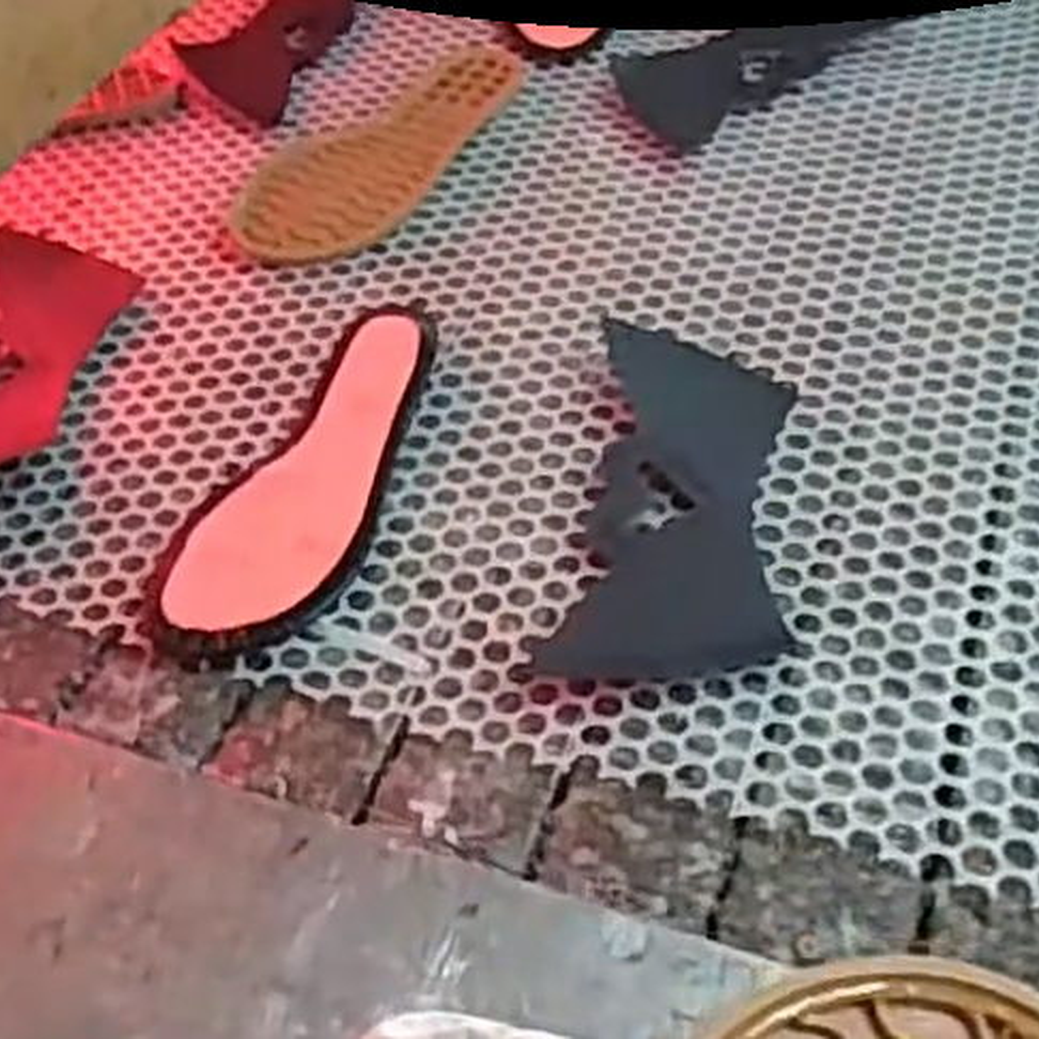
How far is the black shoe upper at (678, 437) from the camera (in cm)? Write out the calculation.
Edges: (657, 329), (657, 680)
Real size ≈ 15.5 cm
Apparent size = 680 − 329 = 351 px
Focal length ≈ 1400 px
Depth = focal length × real size ÷ apparent size = 1400 × 15.5 ÷ 351 = 61.8 cm
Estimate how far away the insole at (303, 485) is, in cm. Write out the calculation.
Edges: (426, 323), (174, 628)
Real size ≈ 18.0 cm
Apparent size = √((426 − 174)² + (628 − 323)²) = 396 px
Depth = focal length × real size ÷ apparent size = 1400 × 18.0 ÷ 396 = 63.6 cm
